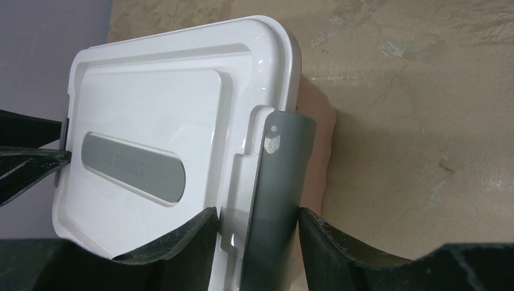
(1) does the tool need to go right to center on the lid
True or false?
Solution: false
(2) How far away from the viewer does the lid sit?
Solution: 0.187m
